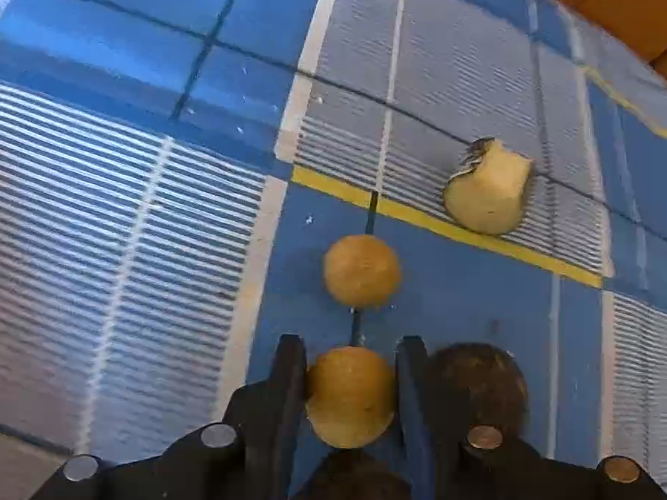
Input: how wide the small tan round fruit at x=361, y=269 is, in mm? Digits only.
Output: 25
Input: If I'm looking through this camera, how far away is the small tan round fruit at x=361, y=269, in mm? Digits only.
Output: 138
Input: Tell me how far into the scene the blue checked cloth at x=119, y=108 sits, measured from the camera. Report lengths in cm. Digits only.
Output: 14.2
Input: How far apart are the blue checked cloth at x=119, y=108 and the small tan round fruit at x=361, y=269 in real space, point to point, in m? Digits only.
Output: 0.100
